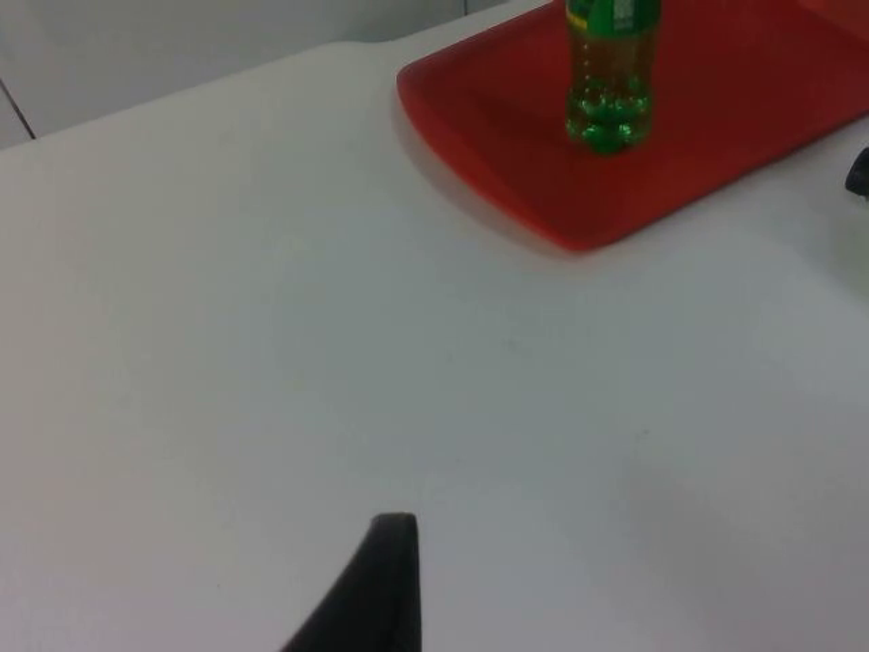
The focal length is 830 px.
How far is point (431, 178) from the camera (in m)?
0.61
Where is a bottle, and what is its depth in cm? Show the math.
Location: (611, 30)
Edges: (572, 76), (651, 76)
Apparent size = 651 - 572 = 79 px
Physical size: about 5.3 cm
Depth = focal length * physical size / apparent size = 830 * 5.3 / 79 = 55.7 cm
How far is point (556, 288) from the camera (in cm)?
53.2
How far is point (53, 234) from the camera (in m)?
0.62
